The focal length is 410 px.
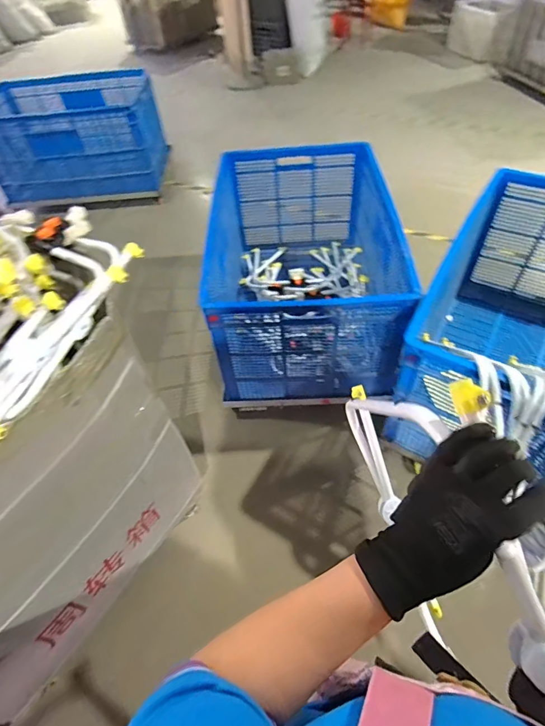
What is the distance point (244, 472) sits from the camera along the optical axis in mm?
1553

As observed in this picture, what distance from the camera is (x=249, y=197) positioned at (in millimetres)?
2164

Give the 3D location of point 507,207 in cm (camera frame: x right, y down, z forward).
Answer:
(105.8, -69.8, 184.1)

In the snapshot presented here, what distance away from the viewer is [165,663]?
1350mm

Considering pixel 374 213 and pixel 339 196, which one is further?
pixel 339 196

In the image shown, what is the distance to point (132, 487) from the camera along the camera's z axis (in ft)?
3.374

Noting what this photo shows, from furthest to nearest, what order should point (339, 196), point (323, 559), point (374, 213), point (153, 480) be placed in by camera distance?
point (339, 196) → point (374, 213) → point (323, 559) → point (153, 480)

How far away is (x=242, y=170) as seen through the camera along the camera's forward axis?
6.696 feet

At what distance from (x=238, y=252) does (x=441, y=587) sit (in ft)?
7.216

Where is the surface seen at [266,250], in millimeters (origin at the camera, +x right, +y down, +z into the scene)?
(-38, -660, 2397)

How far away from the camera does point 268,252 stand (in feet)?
7.863

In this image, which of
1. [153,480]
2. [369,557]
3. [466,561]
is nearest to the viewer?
[466,561]

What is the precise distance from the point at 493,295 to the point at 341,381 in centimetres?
106.1

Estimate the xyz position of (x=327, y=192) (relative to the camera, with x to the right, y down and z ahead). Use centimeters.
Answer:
(29.4, -91.8, 220.5)

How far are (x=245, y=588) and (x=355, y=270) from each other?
1608 mm

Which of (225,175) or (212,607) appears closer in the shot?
(212,607)

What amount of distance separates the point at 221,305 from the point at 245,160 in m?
1.057

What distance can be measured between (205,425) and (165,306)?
2.395 ft

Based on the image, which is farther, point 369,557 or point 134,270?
point 134,270

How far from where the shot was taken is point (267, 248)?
2.391 metres

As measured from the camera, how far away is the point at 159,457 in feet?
3.560

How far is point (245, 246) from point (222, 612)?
5.925ft

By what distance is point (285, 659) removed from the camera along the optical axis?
308mm
